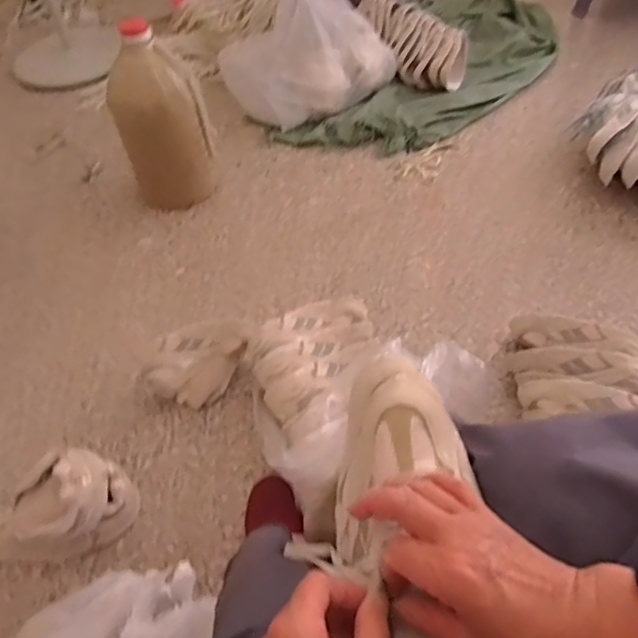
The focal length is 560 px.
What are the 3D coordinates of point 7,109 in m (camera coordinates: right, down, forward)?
(-0.903, -0.606, 1.635)

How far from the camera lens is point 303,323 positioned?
3.181ft

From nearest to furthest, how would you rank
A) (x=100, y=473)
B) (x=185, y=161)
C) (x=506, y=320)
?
1. (x=100, y=473)
2. (x=506, y=320)
3. (x=185, y=161)

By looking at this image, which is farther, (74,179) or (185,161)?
(74,179)

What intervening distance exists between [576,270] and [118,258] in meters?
0.97

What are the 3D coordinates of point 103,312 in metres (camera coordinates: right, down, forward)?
(-0.437, -0.014, 1.156)

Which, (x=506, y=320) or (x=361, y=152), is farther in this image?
(x=361, y=152)

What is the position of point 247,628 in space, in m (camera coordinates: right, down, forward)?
(-0.048, 0.210, 0.394)

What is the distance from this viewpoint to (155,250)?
1.25 metres

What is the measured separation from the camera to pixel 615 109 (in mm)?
1210

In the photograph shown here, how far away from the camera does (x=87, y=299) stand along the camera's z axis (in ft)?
3.87

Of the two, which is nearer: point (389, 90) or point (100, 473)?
point (100, 473)

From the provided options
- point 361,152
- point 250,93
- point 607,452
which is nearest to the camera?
point 607,452

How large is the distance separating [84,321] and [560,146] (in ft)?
3.82

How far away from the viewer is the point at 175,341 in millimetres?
952

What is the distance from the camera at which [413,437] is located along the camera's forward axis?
1.423 feet

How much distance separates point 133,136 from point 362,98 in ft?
2.08

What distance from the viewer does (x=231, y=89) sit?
61.85 inches

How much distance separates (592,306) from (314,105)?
2.792 feet

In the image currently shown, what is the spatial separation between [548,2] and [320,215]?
1.24 m

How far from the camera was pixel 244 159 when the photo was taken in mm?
1422

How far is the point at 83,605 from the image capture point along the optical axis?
2.082ft

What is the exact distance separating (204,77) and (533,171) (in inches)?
38.60
